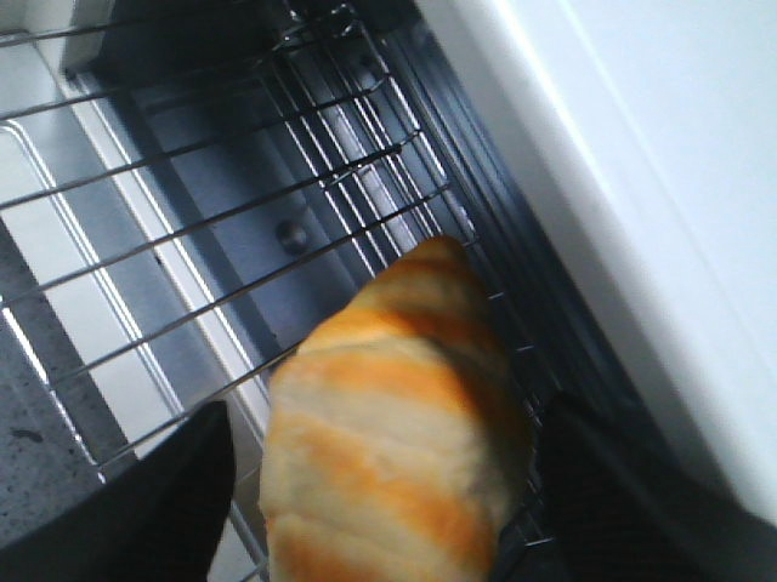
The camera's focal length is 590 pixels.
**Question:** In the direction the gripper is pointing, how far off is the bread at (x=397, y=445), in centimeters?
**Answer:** 1.9 cm

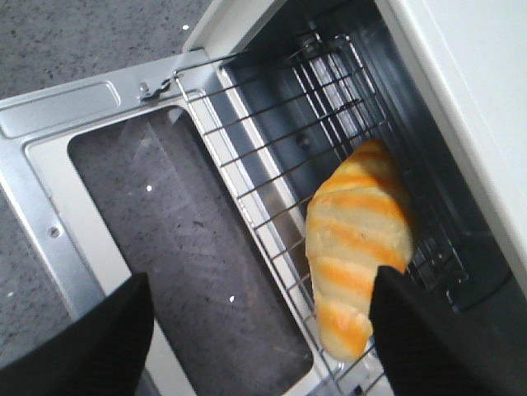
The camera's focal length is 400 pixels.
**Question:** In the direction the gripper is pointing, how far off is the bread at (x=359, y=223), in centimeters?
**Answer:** 12.4 cm

